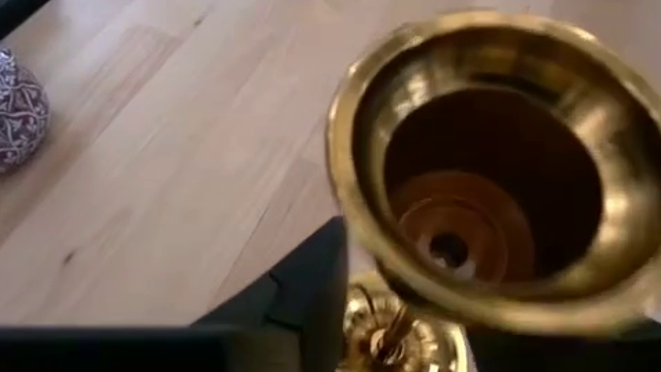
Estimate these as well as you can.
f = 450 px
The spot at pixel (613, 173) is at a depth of 0.062 m.
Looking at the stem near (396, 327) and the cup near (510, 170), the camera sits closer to the cup.
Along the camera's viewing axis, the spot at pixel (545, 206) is 0.076 m out.
